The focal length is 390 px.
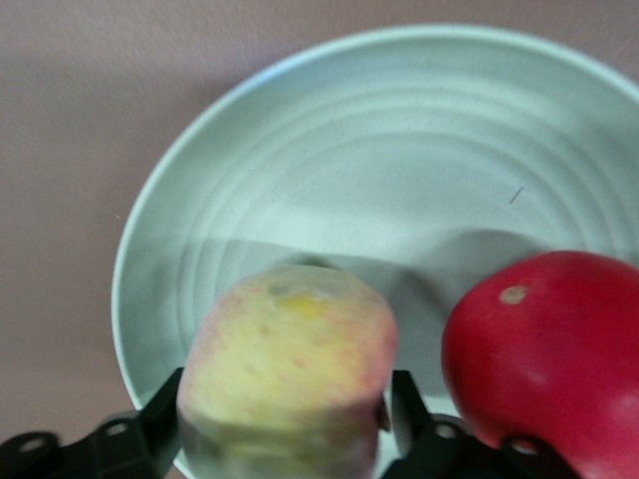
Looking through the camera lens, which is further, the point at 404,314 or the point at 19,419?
the point at 19,419

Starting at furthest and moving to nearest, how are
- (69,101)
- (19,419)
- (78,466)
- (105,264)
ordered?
(19,419)
(105,264)
(69,101)
(78,466)

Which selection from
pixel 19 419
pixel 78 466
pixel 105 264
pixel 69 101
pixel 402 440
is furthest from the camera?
pixel 19 419

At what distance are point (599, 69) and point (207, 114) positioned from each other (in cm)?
12.0

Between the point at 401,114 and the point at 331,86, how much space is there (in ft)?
0.090

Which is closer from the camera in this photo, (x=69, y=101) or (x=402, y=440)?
(x=402, y=440)

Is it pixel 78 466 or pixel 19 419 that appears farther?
pixel 19 419

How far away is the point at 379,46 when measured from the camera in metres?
0.121

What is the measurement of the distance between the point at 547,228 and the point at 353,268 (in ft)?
0.257

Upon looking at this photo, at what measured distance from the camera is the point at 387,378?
0.125 m

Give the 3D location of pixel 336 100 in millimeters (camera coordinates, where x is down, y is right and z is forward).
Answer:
(-48, 6, 136)

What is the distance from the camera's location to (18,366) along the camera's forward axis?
0.192m

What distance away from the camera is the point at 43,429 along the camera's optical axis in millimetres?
206

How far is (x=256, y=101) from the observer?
131 mm

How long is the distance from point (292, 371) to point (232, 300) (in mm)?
33

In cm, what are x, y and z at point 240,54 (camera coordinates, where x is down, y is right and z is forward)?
(-6.7, -2.9, 14.1)

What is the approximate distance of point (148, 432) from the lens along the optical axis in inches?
4.52

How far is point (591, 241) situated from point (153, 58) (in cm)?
18.2

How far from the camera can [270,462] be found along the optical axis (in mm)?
104

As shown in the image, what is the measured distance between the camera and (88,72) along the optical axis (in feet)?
0.478

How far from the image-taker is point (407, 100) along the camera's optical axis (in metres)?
0.137

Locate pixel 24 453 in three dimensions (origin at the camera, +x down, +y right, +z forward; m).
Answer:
(0.054, -0.074, 0.098)

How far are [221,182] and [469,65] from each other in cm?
9.5
